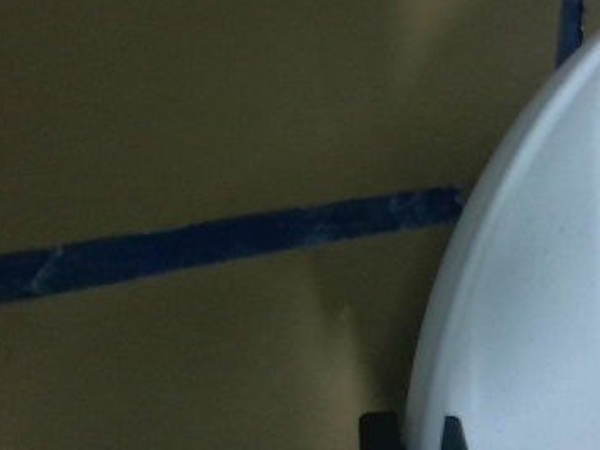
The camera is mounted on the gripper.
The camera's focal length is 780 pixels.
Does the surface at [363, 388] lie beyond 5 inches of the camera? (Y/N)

Y

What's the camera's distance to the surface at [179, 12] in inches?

about 6.3 inches

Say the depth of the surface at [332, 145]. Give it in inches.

about 7.3 inches

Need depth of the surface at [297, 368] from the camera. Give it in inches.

about 7.8 inches

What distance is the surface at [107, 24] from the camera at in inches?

about 6.1 inches

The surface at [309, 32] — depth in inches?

about 6.9 inches

